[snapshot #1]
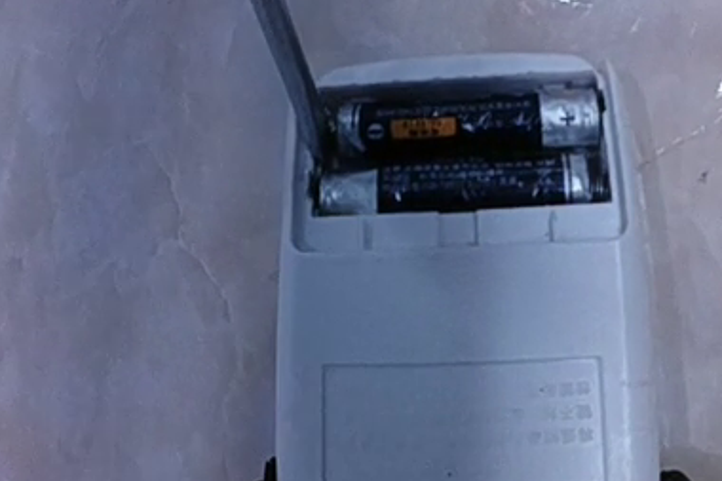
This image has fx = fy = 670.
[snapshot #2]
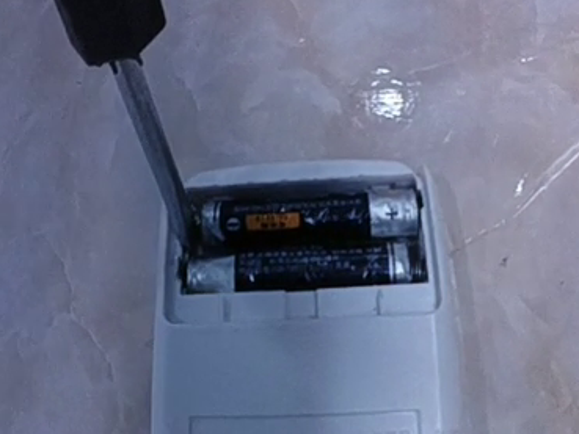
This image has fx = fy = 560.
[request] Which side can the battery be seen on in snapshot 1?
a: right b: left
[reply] a
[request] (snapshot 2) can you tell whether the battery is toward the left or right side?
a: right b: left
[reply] a
